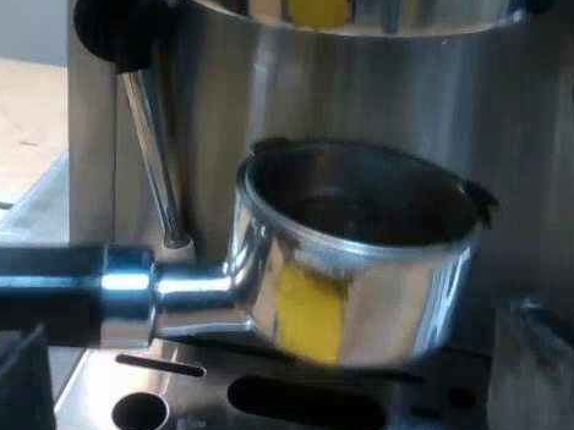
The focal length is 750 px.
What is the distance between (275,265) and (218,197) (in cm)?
12.5

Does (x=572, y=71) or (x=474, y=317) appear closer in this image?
(x=572, y=71)

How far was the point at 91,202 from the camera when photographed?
0.296 meters

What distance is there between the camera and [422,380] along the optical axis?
285 mm

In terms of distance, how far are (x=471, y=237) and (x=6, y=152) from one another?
1.385ft

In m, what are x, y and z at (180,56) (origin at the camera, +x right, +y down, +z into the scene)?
(-0.038, -0.056, 0.262)

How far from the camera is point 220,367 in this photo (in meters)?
0.282

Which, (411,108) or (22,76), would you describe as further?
(22,76)

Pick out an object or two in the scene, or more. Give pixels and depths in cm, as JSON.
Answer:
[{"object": "silver espresso machine", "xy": [381, 81], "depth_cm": 25.6}]

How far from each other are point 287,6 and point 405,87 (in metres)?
0.115

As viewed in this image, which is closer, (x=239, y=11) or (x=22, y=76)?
(x=239, y=11)

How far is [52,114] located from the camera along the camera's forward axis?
1.873 feet

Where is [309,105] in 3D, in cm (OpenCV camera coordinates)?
(0.8, -3.9, 26.3)

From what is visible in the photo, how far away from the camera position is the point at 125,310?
0.173 m

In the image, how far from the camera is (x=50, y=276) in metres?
0.171

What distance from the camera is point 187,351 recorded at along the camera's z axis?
0.944 ft

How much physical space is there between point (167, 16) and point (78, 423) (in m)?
0.141

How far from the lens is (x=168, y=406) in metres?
0.262
